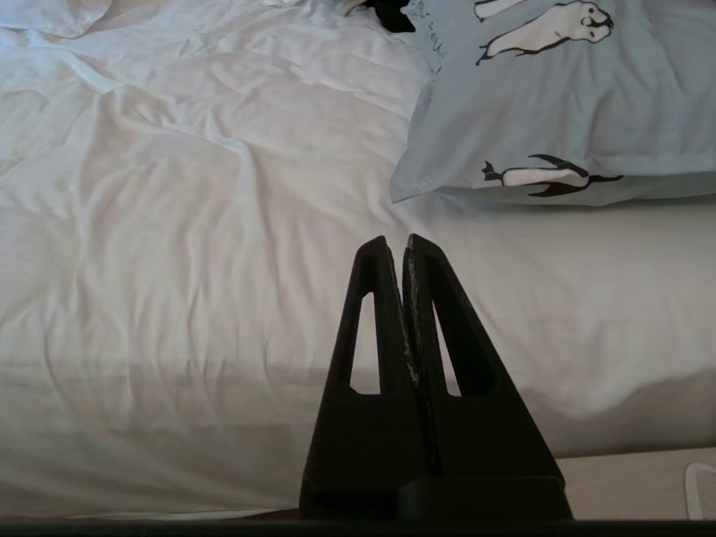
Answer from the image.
Q: At which pixel can you see the penguin pillow, and how far away, in inches? Write "N/A" for anything that's not in the picture.
A: (x=633, y=98), 14.6 inches
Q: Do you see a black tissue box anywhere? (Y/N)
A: N
Q: Where along the depth axis is the spot at pixel (x=163, y=431), counting from the camera in inches?
A: 15.4 inches
